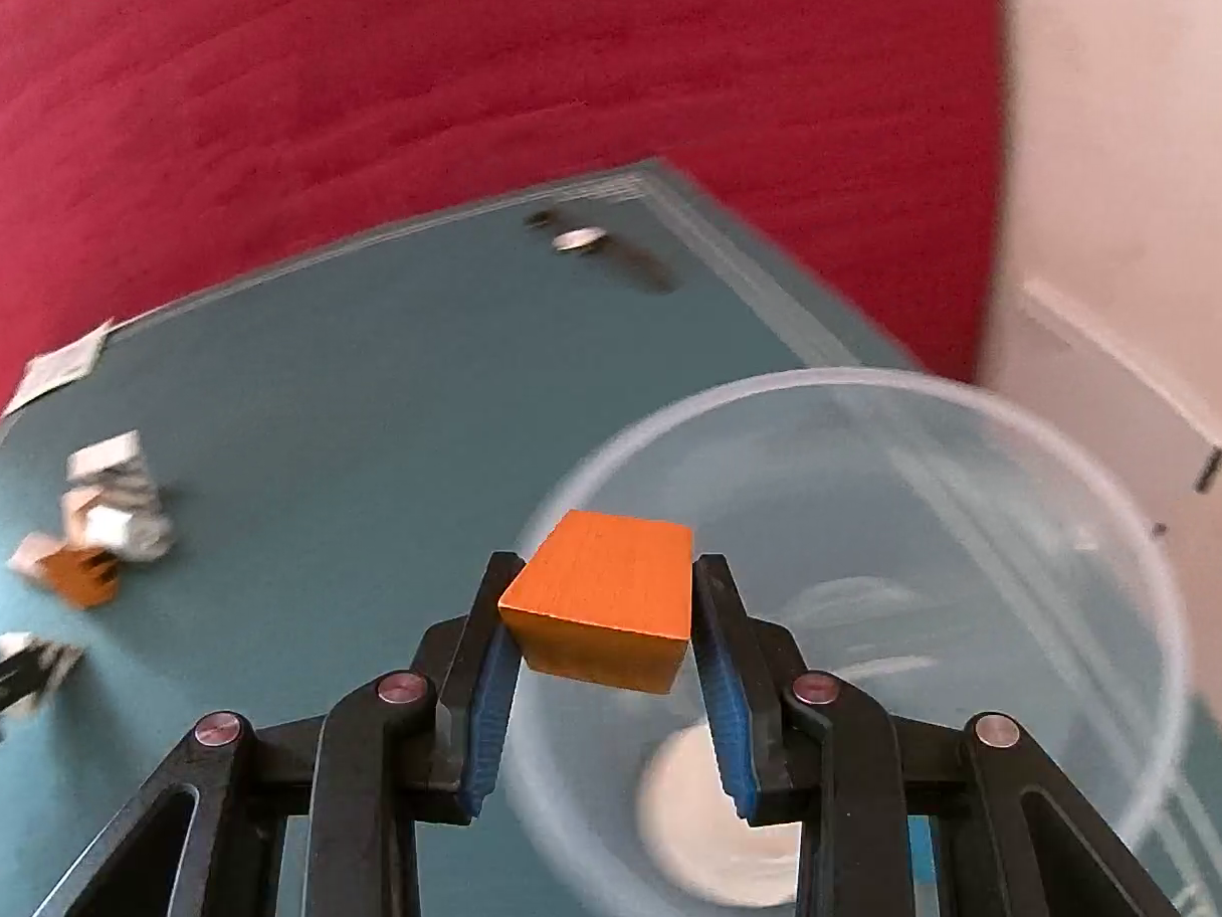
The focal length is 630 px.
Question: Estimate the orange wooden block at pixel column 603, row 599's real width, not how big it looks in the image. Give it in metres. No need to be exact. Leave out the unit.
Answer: 0.03

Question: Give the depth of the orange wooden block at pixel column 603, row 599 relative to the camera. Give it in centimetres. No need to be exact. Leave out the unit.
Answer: 10

